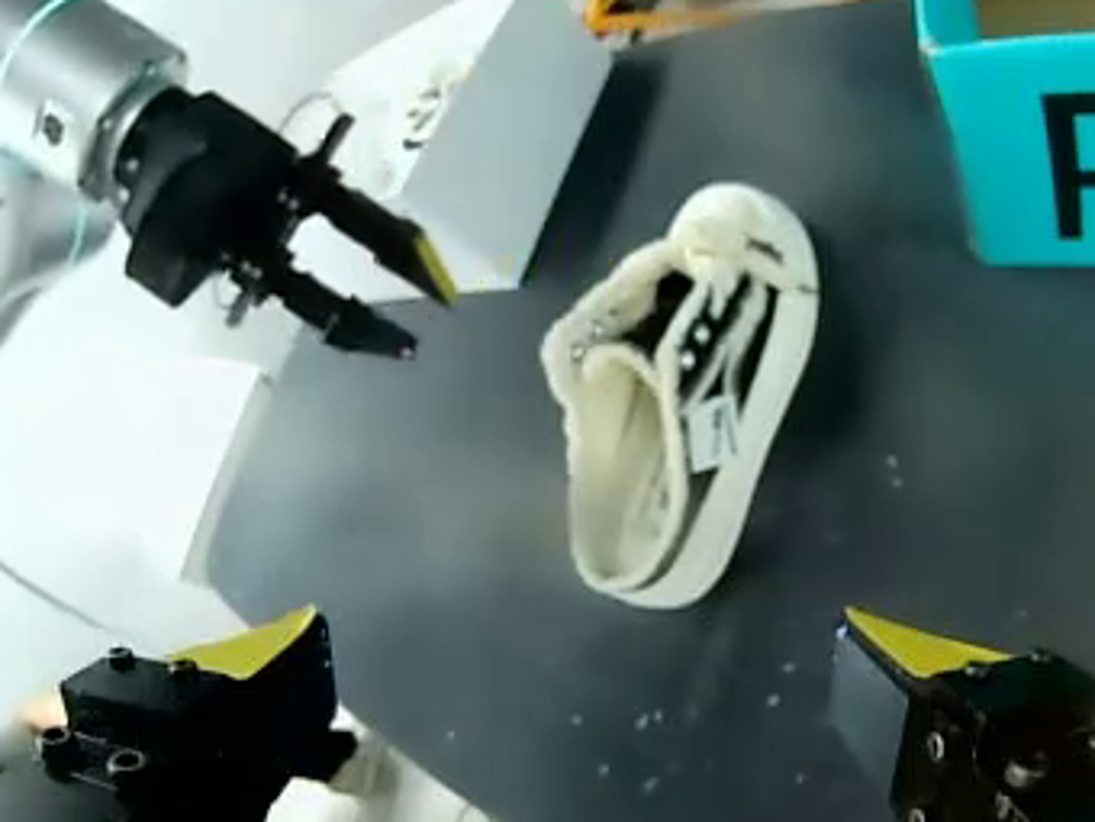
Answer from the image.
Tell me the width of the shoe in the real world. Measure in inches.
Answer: Best guess: 5 inches.
